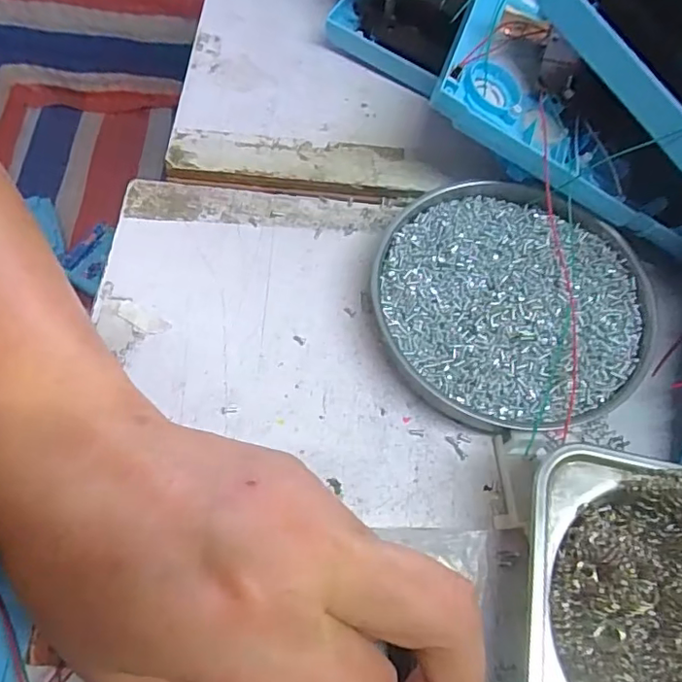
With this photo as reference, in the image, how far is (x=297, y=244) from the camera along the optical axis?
1.021ft

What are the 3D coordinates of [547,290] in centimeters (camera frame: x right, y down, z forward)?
(10.6, -2.6, 29.2)

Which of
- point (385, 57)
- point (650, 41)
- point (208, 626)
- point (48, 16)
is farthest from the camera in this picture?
point (48, 16)

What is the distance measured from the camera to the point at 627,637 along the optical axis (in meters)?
0.201

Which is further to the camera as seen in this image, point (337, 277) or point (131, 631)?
point (337, 277)

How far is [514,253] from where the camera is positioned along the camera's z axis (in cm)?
30.1

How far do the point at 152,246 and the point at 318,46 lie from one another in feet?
0.580

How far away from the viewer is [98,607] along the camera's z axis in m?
0.134

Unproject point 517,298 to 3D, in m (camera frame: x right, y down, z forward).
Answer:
(0.090, -0.022, 0.291)

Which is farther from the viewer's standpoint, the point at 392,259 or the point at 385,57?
the point at 385,57

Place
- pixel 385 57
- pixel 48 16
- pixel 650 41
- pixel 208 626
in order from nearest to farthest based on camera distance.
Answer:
pixel 208 626, pixel 650 41, pixel 385 57, pixel 48 16

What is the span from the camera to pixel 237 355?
0.279 m

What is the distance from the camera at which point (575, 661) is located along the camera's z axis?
0.648ft

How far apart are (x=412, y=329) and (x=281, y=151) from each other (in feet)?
0.432

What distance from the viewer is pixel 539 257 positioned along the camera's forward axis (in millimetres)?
300

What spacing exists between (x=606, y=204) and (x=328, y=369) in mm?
165

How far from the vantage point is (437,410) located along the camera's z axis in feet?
0.898

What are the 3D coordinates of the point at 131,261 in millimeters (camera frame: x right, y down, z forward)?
(-109, -41, 297)

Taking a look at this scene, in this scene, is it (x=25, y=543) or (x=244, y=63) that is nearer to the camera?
(x=25, y=543)

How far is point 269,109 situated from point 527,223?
0.164 meters

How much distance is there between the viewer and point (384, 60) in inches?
13.76

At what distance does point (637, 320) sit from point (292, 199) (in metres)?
0.192

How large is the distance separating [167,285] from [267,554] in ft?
0.625
